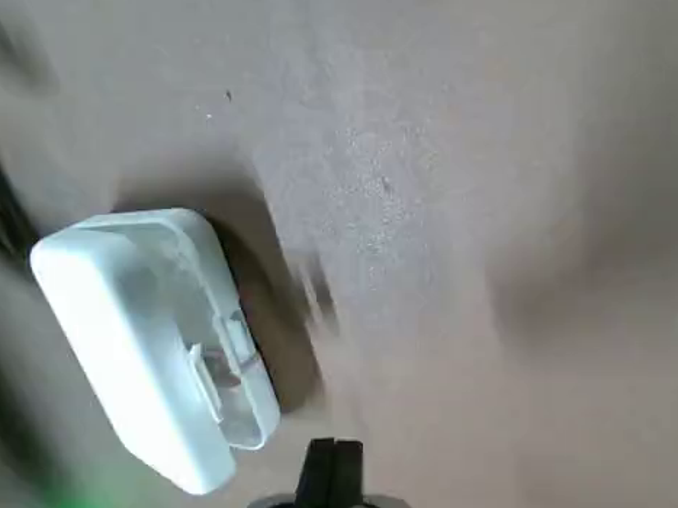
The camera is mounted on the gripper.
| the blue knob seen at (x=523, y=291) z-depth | Blue knob not visible |
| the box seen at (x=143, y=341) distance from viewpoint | 20.6 cm |
